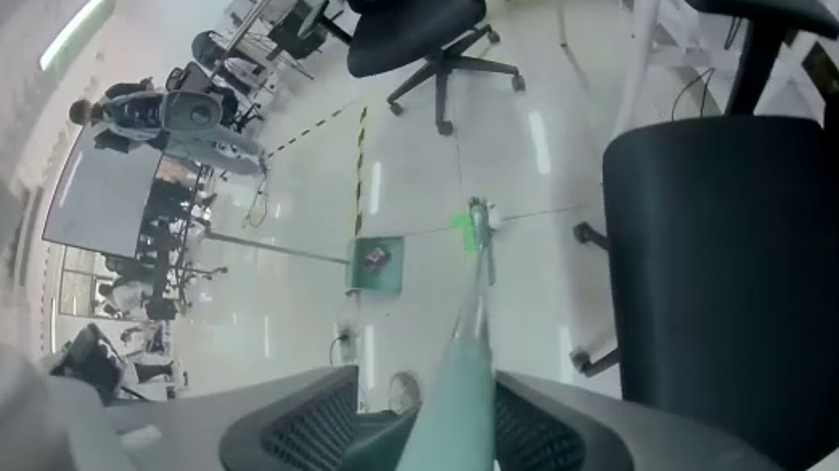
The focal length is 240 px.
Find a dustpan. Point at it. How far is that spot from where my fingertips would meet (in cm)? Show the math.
Where the fingertips would meet: pixel (408, 370), depth: about 10.7 cm
Dustpan: pixel (376, 261), depth: about 104.7 cm
Forward = object depth - fingertip depth = 104.7 - 10.7 = 94.0 cm
Right of the fingertips: about -19.6 cm
Down from the fingertips: about -3.0 cm
Total distance = sqrt(forward^2 + right^2 + down^2) = sqrt(94.0^2 + (-19.6)^2 + (-3.0)^2) = 96.1 cm
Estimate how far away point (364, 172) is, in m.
1.23
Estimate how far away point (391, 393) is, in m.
0.94
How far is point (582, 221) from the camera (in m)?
0.72
